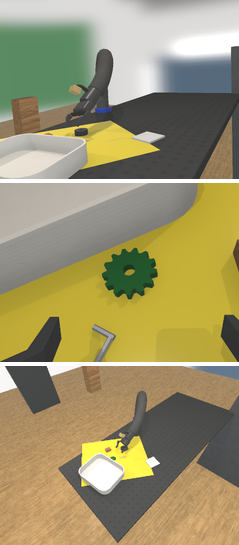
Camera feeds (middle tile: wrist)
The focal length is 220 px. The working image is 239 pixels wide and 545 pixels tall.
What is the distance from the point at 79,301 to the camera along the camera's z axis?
182 millimetres

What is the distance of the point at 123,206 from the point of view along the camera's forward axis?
0.171m

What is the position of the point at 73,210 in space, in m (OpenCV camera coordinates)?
(-0.034, -0.046, 0.164)

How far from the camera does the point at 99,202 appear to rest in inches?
6.38

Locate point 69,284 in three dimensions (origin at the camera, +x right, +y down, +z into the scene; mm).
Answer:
(-43, 10, 193)

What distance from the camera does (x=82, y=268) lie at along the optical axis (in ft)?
0.652

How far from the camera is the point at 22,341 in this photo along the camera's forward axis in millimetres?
174

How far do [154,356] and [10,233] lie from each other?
0.644 feet

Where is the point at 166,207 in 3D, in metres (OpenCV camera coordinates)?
(0.040, -0.056, 0.188)

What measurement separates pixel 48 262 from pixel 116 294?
6.7 centimetres

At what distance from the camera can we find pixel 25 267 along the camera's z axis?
0.615 feet

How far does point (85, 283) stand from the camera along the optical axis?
0.622 ft

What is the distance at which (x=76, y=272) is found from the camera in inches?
7.79

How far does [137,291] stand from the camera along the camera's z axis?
0.560ft
